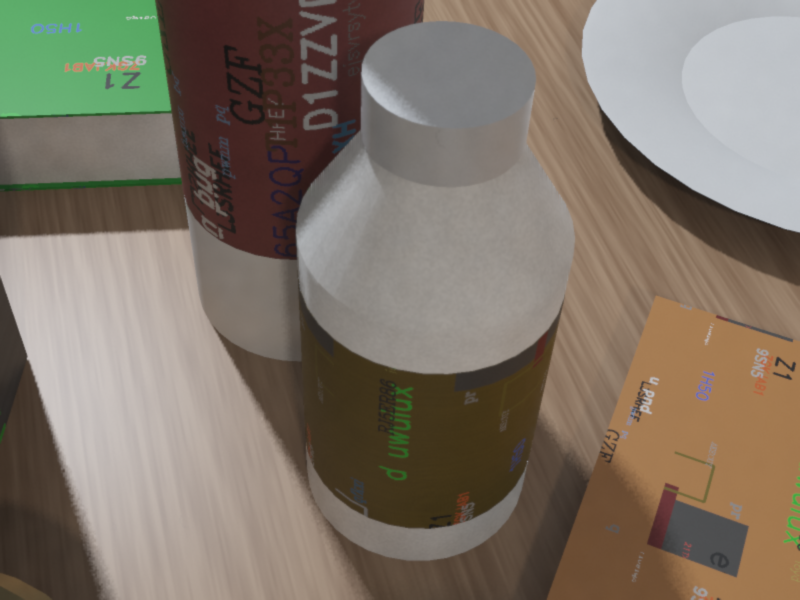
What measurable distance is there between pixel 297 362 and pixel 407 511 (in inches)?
2.72

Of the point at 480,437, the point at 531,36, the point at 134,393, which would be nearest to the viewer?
the point at 480,437

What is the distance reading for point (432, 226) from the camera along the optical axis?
7.68 inches

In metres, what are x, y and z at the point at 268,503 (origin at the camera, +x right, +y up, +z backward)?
(-0.032, -0.050, -0.273)

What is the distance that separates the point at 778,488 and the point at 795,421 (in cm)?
2.1

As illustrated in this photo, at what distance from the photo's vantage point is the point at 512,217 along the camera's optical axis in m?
0.199

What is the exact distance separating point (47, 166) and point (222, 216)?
0.321ft

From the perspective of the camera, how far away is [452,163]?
0.614 ft

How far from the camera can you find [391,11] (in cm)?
23.1

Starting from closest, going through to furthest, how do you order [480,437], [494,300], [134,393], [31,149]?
[494,300] < [480,437] < [134,393] < [31,149]

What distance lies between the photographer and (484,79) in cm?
19.0

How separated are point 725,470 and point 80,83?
0.213 metres

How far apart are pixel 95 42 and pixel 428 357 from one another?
194mm

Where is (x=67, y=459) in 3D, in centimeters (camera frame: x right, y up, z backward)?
(-8.3, -4.0, -27.9)

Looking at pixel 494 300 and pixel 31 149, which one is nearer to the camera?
pixel 494 300

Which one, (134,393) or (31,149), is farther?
(31,149)

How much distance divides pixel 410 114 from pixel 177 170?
0.581 feet

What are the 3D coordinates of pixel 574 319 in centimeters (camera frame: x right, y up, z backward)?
(4.9, -0.6, -31.6)

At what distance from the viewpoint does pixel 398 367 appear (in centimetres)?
21.0

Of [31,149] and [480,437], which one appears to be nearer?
[480,437]

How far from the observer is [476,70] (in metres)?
0.192

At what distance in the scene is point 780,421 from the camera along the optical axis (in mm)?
277

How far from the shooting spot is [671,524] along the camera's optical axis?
25.7cm
